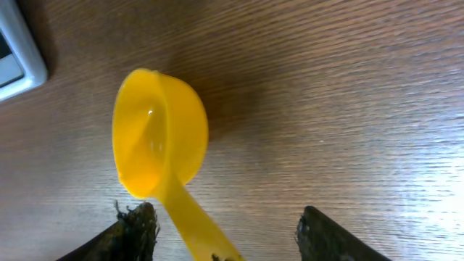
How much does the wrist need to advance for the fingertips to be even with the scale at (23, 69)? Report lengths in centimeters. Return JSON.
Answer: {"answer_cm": 9.9}
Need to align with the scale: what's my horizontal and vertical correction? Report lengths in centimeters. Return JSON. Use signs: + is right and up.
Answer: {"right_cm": -15.0, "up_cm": 4.1}
